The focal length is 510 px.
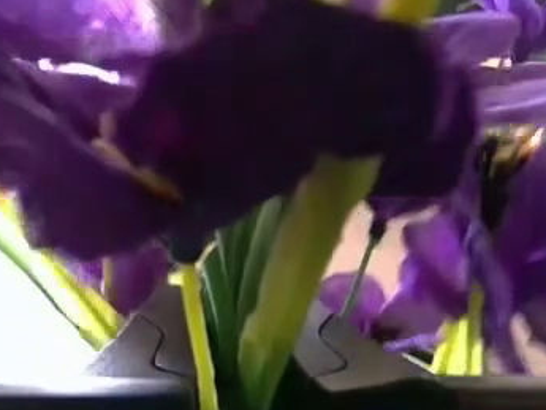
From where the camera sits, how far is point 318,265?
70 mm

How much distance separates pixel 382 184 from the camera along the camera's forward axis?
0.229 ft

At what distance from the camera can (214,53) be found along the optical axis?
0.207ft

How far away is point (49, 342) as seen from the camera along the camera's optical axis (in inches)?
18.52

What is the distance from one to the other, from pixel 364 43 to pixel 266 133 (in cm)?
1.6

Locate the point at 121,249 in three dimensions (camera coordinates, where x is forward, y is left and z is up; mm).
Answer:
(75, 23, -7)

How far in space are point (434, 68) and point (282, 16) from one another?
0.019 meters

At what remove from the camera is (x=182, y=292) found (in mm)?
82

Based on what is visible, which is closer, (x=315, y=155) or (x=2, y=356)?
(x=315, y=155)

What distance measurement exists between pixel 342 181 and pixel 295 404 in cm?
2.8

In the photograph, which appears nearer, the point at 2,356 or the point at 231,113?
the point at 231,113

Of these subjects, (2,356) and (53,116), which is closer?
(53,116)

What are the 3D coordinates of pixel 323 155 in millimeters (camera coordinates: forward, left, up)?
(67, -6, 6)

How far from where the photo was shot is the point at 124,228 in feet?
0.241

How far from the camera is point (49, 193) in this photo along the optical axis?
2.86 inches

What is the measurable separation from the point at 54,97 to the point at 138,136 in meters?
0.017

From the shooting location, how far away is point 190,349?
0.212ft

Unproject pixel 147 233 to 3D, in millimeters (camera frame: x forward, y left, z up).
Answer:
(73, 18, -4)

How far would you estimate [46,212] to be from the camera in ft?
0.240
